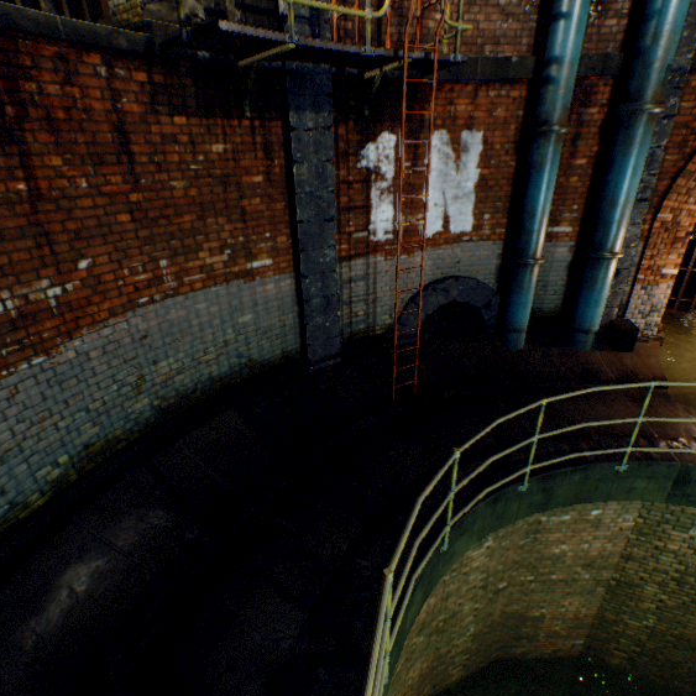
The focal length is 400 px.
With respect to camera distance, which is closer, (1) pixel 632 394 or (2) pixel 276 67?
(2) pixel 276 67

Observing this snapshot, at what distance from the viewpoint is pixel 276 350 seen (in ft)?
20.7

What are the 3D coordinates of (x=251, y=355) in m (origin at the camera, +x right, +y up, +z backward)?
(-1.49, -0.11, -5.99)

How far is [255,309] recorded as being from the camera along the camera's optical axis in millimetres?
5800

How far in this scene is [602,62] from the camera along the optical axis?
6.25 m

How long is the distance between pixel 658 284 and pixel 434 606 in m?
6.90

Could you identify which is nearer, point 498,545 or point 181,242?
point 181,242

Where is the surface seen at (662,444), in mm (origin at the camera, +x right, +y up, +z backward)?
(4294, -1325, -5586)

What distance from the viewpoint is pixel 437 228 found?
278 inches

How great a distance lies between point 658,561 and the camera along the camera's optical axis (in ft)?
20.7

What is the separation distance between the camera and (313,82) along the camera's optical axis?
5110mm

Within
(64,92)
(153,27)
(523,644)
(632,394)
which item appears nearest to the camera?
(64,92)

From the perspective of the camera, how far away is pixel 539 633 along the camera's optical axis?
24.1 ft

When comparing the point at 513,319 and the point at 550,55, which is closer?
the point at 550,55

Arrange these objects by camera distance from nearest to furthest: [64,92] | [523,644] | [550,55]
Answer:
[64,92] < [550,55] < [523,644]

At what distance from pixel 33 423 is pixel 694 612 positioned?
9610mm

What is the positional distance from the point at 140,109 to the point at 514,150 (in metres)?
5.70

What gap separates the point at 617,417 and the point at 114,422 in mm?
7000

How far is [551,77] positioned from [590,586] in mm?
8100

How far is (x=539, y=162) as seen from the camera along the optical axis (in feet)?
21.0

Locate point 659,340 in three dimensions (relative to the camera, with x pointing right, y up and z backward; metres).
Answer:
(5.97, 0.14, -7.86)

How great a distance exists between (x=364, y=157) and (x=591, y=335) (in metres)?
5.27

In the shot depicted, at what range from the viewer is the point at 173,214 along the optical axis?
4.55m
